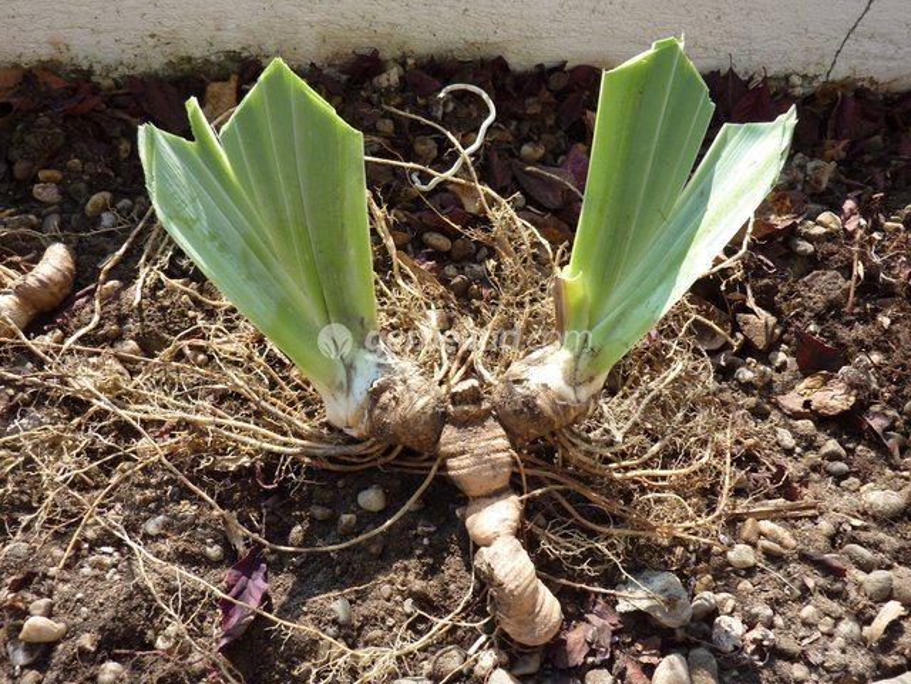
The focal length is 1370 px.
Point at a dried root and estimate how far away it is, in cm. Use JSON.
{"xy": [497, 523], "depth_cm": 57.6}
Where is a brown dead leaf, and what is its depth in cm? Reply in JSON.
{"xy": [819, 396], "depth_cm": 65.4}
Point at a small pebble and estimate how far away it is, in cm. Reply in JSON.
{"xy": [656, 597], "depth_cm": 57.5}
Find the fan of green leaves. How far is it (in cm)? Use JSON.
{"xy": [655, 201], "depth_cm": 59.4}
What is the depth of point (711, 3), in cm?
73.8
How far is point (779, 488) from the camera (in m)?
0.628
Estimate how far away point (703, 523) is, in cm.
59.5
